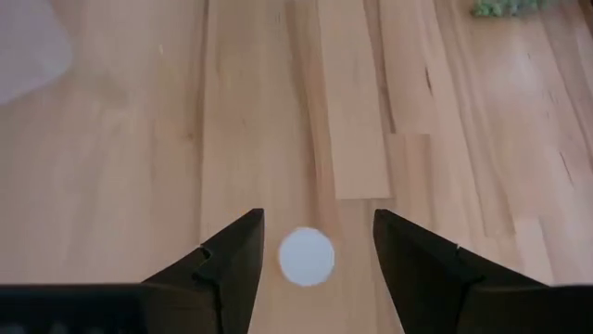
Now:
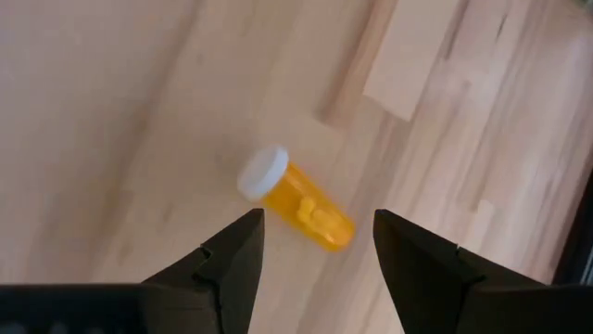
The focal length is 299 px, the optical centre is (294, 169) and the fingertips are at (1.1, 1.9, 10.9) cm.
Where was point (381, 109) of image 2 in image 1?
[359, 200]
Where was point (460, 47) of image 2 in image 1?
[401, 117]
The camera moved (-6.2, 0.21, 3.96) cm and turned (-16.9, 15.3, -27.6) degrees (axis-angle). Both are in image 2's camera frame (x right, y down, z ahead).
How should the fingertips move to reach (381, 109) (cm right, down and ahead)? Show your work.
In image 1: (359, 200)
Lens distortion: small
Without the rotation = (359, 200) rotated by (16.9, -15.3, 27.6) degrees = (280, 122)
Parallax in x = 280 - 381 = -101 px
Pixels from centre = 280 - 294 = -14 px
Depth = (focal length * move right - pixels from centre * move ahead) / parallax = (299 * (-6.2) - (-14) * 3.96) / (-101) = (-1853.8 - (-55.44)) / (-101) = -1798.36 / (-101) = 17.8 cm
Right of the camera = (x - centre x) * depth / focal length = (381 - 294) * 17.8 / 299 = 5.2 cm
Down from the camera = (y - centre y) * depth / focal length = (109 - 169) * 17.8 / 299 = -3.6 cm
From the fingertips = (right, down, depth) - fingertips = (5.2, -3.6, 17.8) - (1.1, 1.9, 10.9) = (4.1, -5.5, 6.9) cm
Between the fingers? no
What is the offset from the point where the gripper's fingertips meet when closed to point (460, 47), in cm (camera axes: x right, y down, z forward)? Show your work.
In image 1: (401, 117)
Lens distortion: small
Without the rotation = (401, 117) rotated by (16.9, -15.3, 27.6) degrees = (357, 68)
Parallax in x = 357 - 460 = -103 px
Pixels from centre = 357 - 294 = 63 px
Depth = (focal length * move right - pixels from centre * move ahead) / parallax = (299 * (-6.2) - 63 * 3.96) / (-103) = (-1853.8 - 249.48) / (-103) = -2103.28 / (-103) = 20.4 cm
Right of the camera: about 11.5 cm
Down from the camera: about -8.4 cm
From the fingertips = (right, down, depth) - fingertips = (11.5, -8.4, 20.4) - (1.1, 1.9, 10.9) = (10.4, -10.3, 9.5) cm
Between the fingers? no
